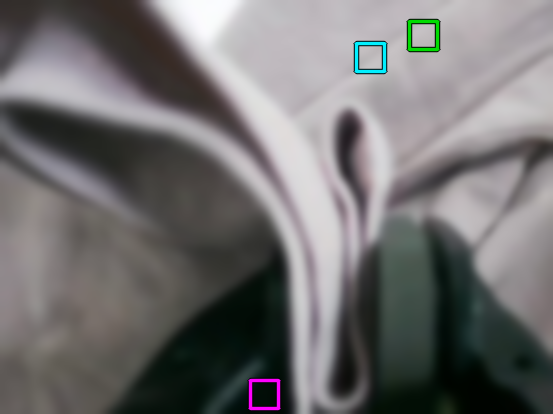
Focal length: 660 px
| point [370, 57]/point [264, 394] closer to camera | Point [264, 394]. |
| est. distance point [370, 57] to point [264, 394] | 163 millimetres. |
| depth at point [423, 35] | 226 millimetres. |
